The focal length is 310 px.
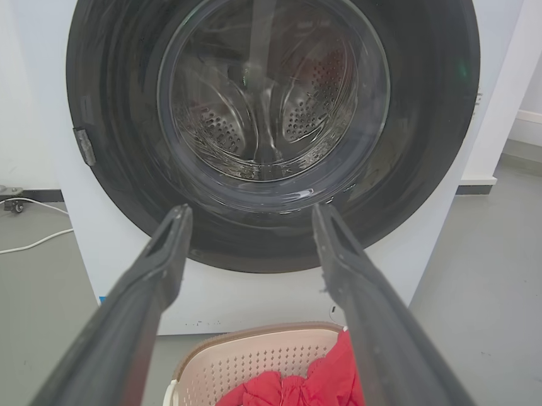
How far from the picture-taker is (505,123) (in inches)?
43.63

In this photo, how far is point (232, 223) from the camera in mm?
468

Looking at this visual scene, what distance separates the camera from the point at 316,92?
0.452 metres

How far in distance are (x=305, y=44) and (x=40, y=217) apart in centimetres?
105.8

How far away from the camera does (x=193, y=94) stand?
42.1 centimetres

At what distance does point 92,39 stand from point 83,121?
0.310ft

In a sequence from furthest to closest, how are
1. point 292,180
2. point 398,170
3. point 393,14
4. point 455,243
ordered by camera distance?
point 455,243 → point 292,180 → point 398,170 → point 393,14

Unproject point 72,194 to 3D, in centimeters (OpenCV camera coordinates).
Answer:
(-29.0, -1.3, 43.4)

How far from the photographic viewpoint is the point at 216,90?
42.9 centimetres

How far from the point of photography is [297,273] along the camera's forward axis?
1.831ft

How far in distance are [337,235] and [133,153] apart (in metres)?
0.374

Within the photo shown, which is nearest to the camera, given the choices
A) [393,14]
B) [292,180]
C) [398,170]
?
[393,14]

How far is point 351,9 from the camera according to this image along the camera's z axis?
1.164 feet

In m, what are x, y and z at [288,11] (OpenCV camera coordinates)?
(0.021, -0.234, 0.366)

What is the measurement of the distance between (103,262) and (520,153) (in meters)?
1.839

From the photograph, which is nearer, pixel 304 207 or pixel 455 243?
pixel 304 207

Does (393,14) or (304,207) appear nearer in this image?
(393,14)

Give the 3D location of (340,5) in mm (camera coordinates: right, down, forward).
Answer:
(81, -233, 354)

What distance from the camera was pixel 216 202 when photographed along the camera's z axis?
0.469m

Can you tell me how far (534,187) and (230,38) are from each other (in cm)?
151.2

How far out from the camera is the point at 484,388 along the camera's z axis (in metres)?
0.595

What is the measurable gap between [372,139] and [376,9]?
17.2 centimetres
